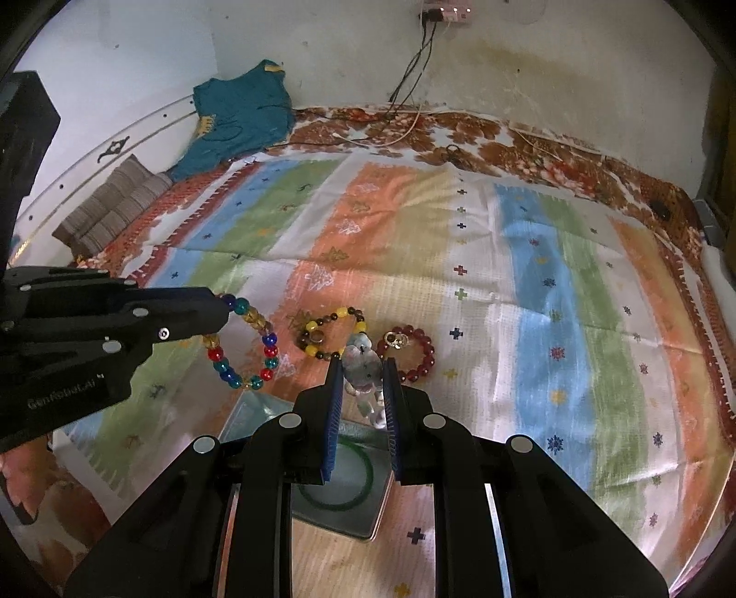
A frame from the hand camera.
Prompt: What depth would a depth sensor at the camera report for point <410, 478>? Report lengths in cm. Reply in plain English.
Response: It's about 6.6 cm away.

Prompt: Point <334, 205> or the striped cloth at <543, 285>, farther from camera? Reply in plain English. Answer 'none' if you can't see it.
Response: Point <334, 205>.

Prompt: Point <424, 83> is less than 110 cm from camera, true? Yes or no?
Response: Yes.

